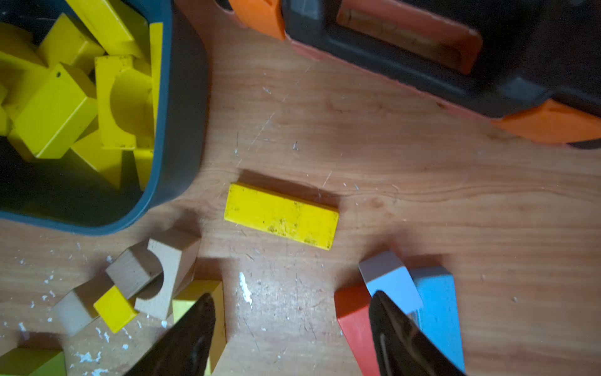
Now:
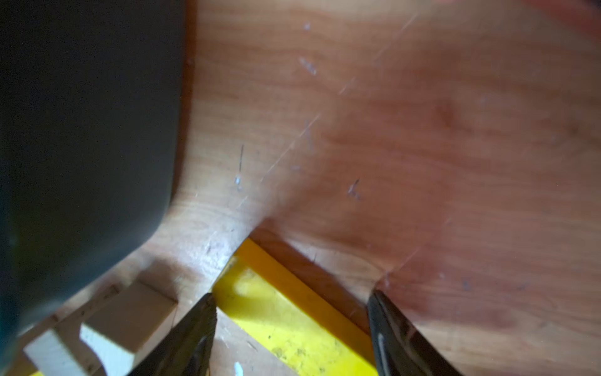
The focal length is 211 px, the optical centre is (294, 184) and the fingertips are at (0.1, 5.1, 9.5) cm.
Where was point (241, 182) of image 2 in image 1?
[238, 152]
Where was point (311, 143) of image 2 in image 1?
[272, 126]
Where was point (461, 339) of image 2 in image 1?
[361, 219]
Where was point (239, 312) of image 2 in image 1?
[244, 216]
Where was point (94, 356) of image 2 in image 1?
[156, 261]
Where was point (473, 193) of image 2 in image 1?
[349, 139]
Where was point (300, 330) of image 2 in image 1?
[276, 206]
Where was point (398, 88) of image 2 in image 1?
[307, 96]
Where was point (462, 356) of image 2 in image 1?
[365, 229]
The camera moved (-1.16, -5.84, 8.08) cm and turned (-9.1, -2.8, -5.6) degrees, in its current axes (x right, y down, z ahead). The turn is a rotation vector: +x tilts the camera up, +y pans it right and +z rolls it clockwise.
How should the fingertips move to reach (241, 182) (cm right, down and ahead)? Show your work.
In image 1: (238, 152)
Lens distortion: small
Without the rotation = (238, 152) rotated by (9.1, 2.8, 5.6) degrees = (252, 112)
Parallax in y = 112 - 182 = -70 px
Pixels from centre = 112 - 184 = -72 px
Depth = (focal length × move down - pixels from centre × move ahead) / parallax = (211 × (-5.84) - (-72) × 8.08) / (-70) = (-1232.24 - (-581.76)) / (-70) = -650.48 / (-70) = 9.3 cm
Right of the camera = (x - centre x) × depth / focal length = (241 - 294) × 9.3 / 211 = -2.3 cm
Down from the camera = (y - centre y) × depth / focal length = (182 - 184) × 9.3 / 211 = -0.1 cm
From the fingertips = (right, down, depth) - fingertips = (-2.3, -0.1, 9.3) - (0.1, 5.1, 9.5) = (-2.4, -5.2, -0.2) cm
Would closing now pinch that exact spot? no
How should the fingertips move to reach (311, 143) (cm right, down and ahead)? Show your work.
In image 1: (272, 126)
Lens distortion: small, but non-square pixels can throw off triangulation
Estimated depth ≈ 8.8 cm
Right of the camera = (x - centre x) × depth / focal length = (311 - 294) × 8.8 / 211 = 0.7 cm
Down from the camera = (y - centre y) × depth / focal length = (143 - 184) × 8.8 / 211 = -1.7 cm
From the fingertips = (right, down, depth) - fingertips = (0.7, -1.7, 8.8) - (0.1, 5.1, 9.5) = (0.6, -6.8, -0.7) cm
Would closing now pinch that exact spot? no
